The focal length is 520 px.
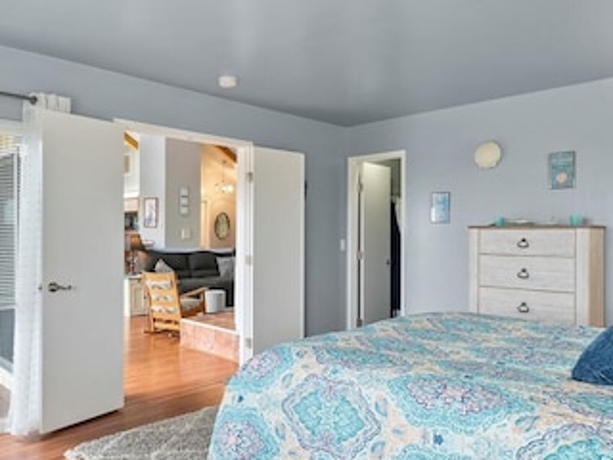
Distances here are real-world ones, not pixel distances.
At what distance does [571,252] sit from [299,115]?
9.15 ft

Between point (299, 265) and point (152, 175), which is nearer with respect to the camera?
point (299, 265)

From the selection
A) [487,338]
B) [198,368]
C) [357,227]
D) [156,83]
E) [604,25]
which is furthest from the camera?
[357,227]

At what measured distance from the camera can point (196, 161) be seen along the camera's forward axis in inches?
356

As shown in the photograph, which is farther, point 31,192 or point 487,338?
point 31,192

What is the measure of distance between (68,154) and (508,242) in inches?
129

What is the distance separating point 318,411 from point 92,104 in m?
2.87

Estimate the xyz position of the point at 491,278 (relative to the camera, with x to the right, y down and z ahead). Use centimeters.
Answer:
(144, 39, 422)

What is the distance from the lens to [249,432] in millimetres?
2044

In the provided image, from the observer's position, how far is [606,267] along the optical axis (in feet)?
13.3

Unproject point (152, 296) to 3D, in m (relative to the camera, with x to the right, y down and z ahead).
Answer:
(-1.92, 0.82, 6.34)

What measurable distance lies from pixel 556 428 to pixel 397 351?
800 mm

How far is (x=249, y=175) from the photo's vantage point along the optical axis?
15.8ft

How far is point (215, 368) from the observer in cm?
483

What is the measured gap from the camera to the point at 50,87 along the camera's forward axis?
346 centimetres

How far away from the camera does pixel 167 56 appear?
3.47 metres

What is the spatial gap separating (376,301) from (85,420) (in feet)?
12.5

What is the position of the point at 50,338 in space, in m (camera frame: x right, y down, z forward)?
(-1.64, 0.69, 3.24)

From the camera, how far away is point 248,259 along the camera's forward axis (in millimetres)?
4819

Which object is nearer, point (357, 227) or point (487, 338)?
point (487, 338)

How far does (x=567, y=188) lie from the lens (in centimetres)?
426

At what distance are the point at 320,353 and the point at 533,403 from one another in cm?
79

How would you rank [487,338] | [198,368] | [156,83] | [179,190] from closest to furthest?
[487,338] → [156,83] → [198,368] → [179,190]
